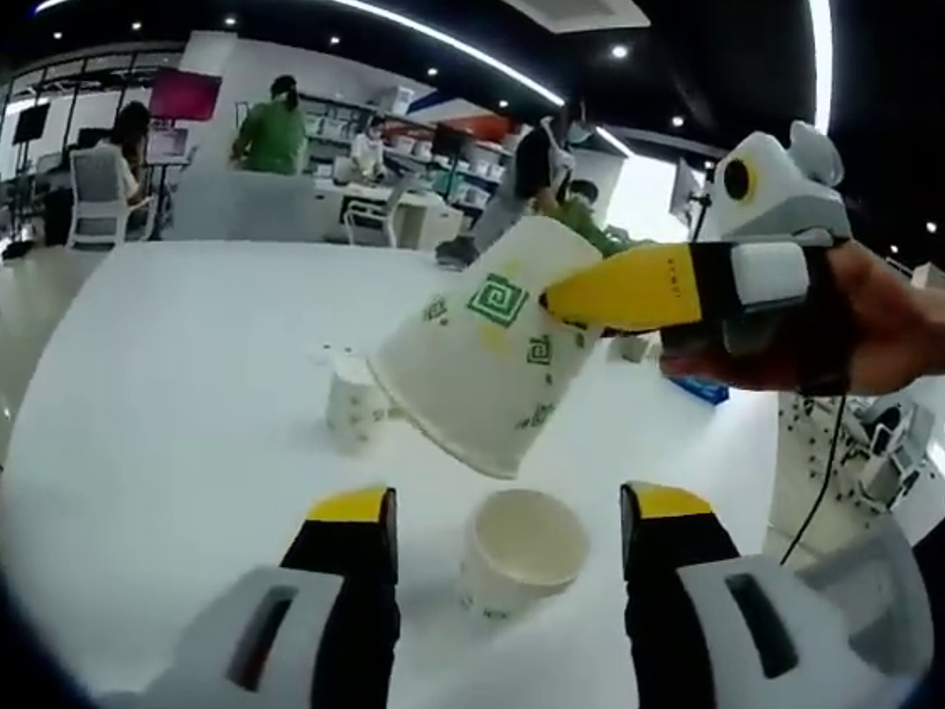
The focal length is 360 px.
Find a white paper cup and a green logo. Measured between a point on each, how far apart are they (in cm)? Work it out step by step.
White paper cup: pixel (478, 367), depth ≈ 11.0 cm
Green logo: pixel (500, 299), depth ≈ 11.6 cm
Difference in the image plane ≈ 2.2 cm
Depth difference = 11.6 - 11.0 = 0.6 cm
Distance = √(difference in the image plane² + depth difference²) = √(2.2² + 0.6²) = 2.3 cm
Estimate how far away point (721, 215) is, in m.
0.172
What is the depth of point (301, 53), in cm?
330.2
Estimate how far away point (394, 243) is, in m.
2.369
